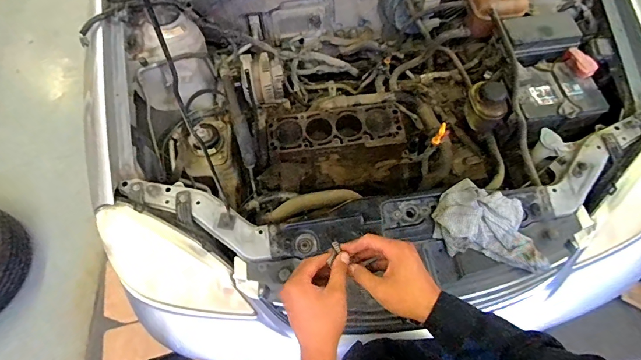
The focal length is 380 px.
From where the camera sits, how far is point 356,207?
2.862 ft

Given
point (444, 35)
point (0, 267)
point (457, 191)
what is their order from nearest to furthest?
point (457, 191) < point (444, 35) < point (0, 267)

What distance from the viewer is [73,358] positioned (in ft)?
5.09

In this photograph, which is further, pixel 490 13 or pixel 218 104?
pixel 218 104

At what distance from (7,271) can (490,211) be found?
6.266 ft

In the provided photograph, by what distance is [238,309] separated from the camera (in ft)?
2.91

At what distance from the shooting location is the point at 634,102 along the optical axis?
3.383 ft

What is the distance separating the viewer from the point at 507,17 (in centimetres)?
107.9

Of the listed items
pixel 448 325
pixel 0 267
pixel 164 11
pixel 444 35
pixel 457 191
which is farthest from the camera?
pixel 0 267

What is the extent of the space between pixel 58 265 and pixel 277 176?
1207 millimetres

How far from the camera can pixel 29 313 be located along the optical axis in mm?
1605

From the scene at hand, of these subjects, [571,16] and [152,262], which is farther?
[571,16]

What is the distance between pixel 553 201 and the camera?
0.90 metres

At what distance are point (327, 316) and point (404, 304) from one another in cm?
10.0

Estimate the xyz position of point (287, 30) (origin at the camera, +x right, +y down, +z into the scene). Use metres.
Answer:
(-0.115, -0.522, 1.325)

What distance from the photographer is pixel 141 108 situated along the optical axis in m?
1.08

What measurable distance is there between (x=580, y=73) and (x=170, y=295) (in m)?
1.20

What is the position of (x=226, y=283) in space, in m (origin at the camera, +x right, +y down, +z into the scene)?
(-0.212, 0.233, 0.857)

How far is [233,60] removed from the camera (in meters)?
1.25

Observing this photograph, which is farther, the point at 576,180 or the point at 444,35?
the point at 444,35

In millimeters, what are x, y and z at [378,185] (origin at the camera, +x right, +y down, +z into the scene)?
(201, 19, 1317)

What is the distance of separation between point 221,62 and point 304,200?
60.0 centimetres

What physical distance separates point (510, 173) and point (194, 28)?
107.2 cm
